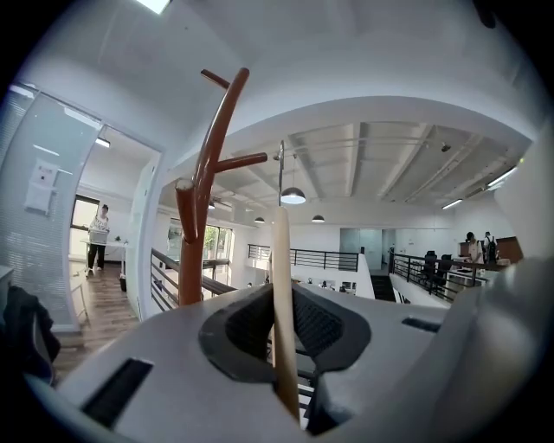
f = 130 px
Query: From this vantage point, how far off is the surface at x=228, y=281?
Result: about 20.2 feet
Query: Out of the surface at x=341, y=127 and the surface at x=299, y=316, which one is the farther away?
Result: the surface at x=341, y=127
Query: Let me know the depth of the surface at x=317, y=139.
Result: about 9.0 feet
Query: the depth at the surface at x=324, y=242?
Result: about 18.4 feet
